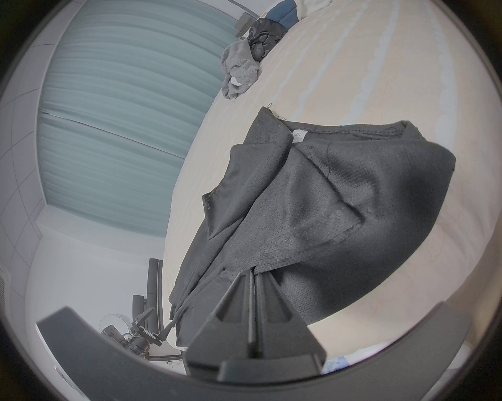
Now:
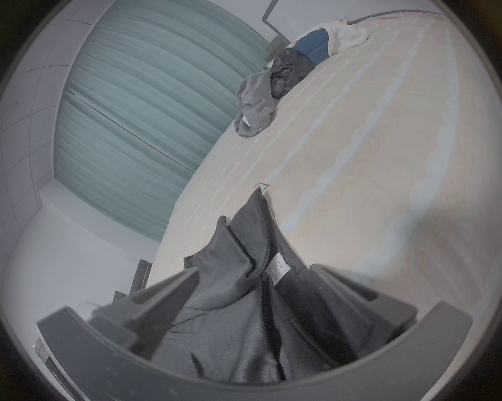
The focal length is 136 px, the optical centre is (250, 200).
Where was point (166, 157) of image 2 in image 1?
[155, 149]
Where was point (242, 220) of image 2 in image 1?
[256, 130]
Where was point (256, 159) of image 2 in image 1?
[253, 102]
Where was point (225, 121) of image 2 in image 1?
[206, 101]
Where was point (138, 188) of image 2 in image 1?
[132, 188]
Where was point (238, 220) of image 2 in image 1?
[251, 132]
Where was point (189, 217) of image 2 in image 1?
[194, 184]
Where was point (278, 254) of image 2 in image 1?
[295, 130]
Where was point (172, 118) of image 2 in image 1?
[154, 109]
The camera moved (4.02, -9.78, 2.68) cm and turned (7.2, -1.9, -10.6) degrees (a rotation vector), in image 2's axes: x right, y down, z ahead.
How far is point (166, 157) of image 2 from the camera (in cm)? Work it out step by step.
Match in image 1: (155, 149)
Lens distortion: too large to triangulate
Depth ~ 142.9 cm
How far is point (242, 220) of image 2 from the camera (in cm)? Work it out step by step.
Match in image 1: (256, 130)
Lens distortion: too large to triangulate
Depth ~ 16.5 cm
